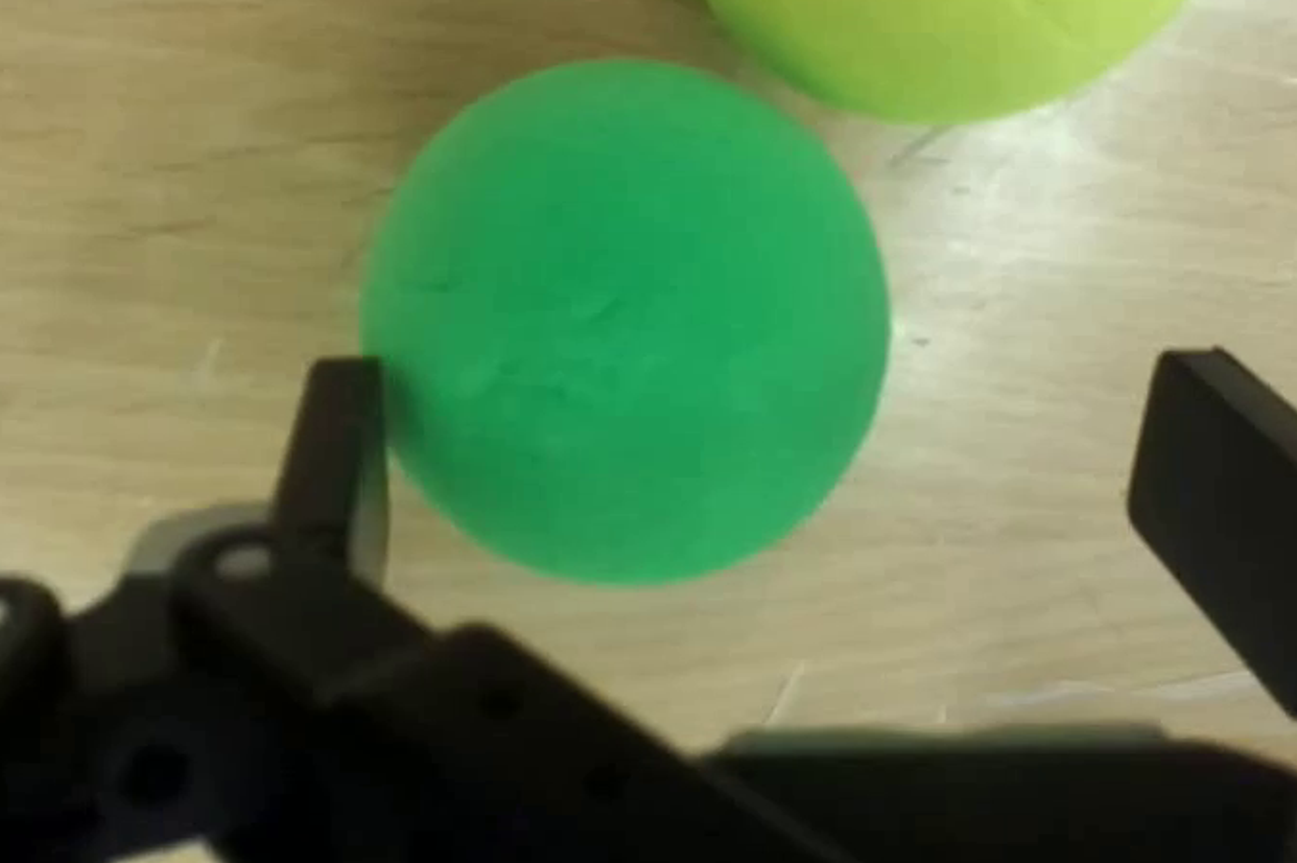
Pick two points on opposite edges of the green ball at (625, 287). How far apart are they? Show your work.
Physical size: about 5.6 cm
Endpoints: (625, 60), (625, 585)
Size in pixels = 585 - 60 = 525 px
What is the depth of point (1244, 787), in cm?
8.9
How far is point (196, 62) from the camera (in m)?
0.170
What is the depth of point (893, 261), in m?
0.201
